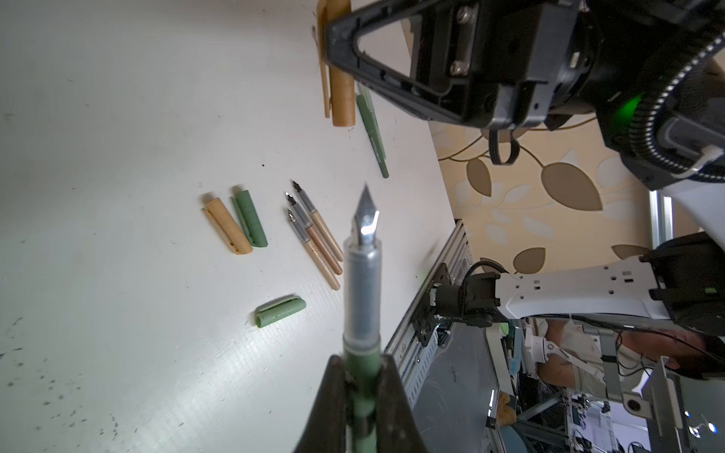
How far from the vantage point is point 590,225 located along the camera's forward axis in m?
0.620

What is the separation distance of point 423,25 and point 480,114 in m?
0.060

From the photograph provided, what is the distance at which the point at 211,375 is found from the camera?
0.224 meters

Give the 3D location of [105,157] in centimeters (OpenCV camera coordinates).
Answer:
(-19.0, -4.8, 18.8)

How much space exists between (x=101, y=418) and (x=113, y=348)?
4.2cm

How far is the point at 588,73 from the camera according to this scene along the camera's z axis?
14.9cm

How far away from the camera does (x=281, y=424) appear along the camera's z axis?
0.269 metres

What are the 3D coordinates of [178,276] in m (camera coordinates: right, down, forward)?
(-0.156, 0.040, 0.214)

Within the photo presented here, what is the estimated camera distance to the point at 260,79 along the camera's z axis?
296 millimetres

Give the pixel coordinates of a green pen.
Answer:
[361,282]

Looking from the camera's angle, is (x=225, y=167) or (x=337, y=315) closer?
(x=225, y=167)

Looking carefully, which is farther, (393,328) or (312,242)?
(393,328)

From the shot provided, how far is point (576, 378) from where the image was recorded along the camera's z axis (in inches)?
46.17

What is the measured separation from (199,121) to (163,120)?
0.095 ft

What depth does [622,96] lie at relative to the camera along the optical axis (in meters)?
0.168

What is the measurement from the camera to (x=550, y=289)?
387 mm

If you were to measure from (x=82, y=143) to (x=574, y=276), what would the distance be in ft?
1.844

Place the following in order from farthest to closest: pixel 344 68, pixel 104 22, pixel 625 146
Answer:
pixel 104 22
pixel 625 146
pixel 344 68
